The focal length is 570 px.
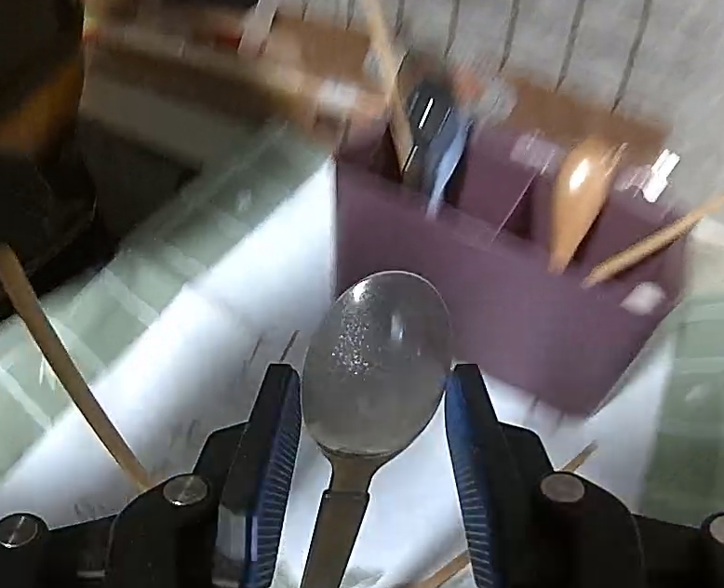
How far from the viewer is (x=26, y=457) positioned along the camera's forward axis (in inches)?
10.46

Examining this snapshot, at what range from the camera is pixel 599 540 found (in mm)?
64

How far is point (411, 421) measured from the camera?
5.09 inches

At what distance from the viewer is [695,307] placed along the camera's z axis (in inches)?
14.11

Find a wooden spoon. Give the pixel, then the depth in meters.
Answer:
(582, 197), 0.285 meters

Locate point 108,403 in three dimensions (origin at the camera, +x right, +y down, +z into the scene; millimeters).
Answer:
(-142, 64, 297)

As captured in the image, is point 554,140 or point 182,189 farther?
point 182,189

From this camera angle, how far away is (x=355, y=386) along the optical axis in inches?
5.20

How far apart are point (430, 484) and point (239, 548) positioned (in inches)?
8.91

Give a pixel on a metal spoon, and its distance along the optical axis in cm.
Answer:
(377, 365), 13.4 cm

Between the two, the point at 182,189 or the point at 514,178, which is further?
the point at 182,189

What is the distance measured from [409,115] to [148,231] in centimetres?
19.7

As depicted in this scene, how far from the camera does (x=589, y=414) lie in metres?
0.306

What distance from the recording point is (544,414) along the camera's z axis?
0.311 metres

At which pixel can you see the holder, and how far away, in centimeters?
[507, 309], 27.9 centimeters

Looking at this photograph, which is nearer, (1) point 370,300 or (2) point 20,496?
(1) point 370,300

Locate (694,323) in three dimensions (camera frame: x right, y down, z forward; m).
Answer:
(0.230, 0.026, 0.350)

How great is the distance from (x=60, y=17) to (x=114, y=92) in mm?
297

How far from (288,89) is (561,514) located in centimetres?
43.3

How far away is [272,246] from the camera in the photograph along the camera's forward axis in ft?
1.269
